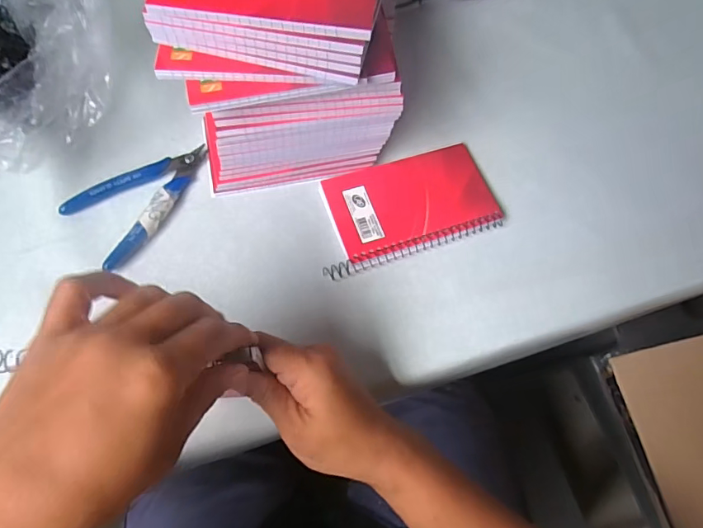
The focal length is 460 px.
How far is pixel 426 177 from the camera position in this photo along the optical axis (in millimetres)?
386

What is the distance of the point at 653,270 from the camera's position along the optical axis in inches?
15.13

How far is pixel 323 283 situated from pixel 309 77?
0.475 ft

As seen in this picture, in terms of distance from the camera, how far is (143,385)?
182 mm

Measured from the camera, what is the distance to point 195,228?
367mm

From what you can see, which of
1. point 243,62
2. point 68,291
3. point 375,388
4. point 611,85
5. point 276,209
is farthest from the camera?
point 611,85

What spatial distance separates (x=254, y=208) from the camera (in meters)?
0.38

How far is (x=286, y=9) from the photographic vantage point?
26.8 cm

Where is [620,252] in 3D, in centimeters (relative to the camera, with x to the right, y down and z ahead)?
(22.5, -1.0, 38.8)

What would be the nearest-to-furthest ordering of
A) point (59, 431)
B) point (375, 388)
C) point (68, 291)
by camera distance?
point (59, 431) < point (68, 291) < point (375, 388)

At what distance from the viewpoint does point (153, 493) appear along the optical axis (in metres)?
0.44

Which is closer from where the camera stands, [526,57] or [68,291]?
[68,291]

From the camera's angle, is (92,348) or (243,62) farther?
(243,62)

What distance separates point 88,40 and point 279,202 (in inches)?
7.54

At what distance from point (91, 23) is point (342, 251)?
261 mm

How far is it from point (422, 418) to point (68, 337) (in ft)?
1.15

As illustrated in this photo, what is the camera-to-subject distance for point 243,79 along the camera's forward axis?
28.8cm

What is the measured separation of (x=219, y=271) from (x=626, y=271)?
1.075 feet

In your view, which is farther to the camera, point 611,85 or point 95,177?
point 611,85

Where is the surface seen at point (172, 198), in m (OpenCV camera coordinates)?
(-0.142, -0.052, 0.365)

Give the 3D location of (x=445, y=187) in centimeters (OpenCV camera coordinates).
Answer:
(7.8, -6.3, 38.3)

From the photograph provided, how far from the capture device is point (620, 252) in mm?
388

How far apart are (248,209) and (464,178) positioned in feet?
0.60
